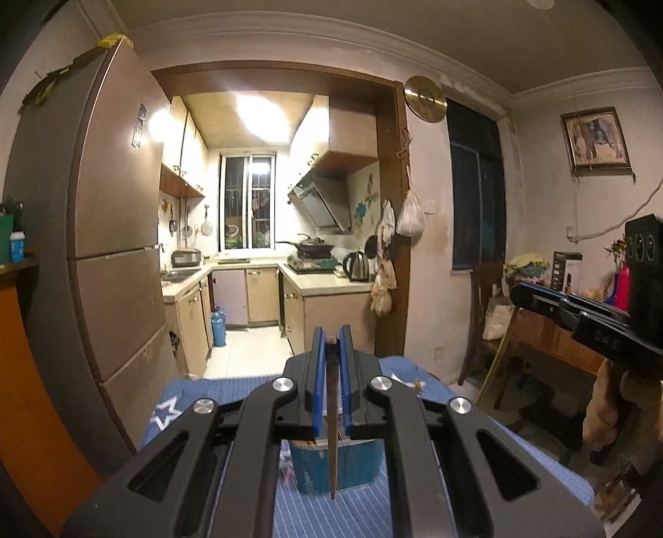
Locate the kitchen and estimate the distance from the camera (feet). (265, 290), 9.5 feet
What distance separates the blue utensil holder from the camera? 1.0 feet
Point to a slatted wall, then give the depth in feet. Not in view
Which one is deeper in the image, the spot at (488, 176) or the tall fridge? The spot at (488, 176)
